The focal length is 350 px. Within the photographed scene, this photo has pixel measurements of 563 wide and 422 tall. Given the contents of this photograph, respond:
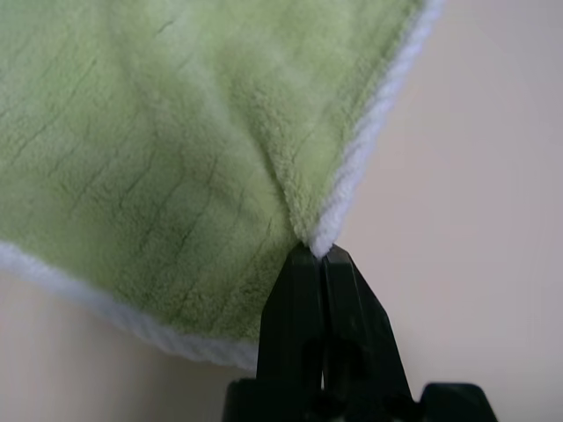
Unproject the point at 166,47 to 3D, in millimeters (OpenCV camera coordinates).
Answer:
(-40, -58, 119)

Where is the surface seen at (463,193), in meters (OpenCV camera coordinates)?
(0.082, -0.009, 0.154)

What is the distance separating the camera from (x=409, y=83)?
0.154 meters

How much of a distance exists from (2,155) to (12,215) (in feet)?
0.069

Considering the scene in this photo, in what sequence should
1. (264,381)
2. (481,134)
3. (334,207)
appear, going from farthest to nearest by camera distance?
(481,134)
(334,207)
(264,381)

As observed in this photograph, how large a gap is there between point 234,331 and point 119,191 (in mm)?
60

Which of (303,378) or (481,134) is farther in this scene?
(481,134)

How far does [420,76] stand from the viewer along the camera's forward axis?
0.155 meters

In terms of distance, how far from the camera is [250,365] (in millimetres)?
114

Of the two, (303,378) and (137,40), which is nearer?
(303,378)

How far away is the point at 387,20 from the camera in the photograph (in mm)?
127

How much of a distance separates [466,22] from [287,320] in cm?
16.3

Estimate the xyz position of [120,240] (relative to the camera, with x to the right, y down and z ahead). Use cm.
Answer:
(-5.2, 0.8, 11.3)

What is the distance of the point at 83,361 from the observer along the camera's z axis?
128 millimetres

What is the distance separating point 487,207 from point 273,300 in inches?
4.74

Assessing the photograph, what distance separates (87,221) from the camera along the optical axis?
0.368 feet

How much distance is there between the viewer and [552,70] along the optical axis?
0.164 meters

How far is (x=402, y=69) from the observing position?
4.80 inches

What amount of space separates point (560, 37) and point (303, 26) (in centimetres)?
13.4

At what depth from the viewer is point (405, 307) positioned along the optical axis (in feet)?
0.485

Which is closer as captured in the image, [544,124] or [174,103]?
[174,103]

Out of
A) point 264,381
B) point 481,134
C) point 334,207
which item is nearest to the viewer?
point 264,381

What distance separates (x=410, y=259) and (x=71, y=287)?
0.130m
